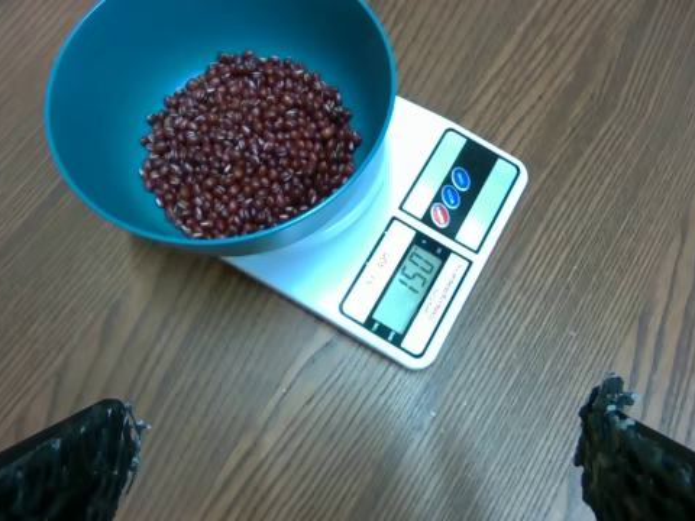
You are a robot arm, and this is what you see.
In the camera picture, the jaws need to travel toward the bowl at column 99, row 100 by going up.
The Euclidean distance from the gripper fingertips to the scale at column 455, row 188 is 0.22m.
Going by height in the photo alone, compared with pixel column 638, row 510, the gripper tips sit higher.
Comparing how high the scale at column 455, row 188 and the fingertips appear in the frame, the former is higher.
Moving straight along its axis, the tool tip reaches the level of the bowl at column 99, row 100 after 0.19m.
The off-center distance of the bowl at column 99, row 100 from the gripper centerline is 0.14m left.
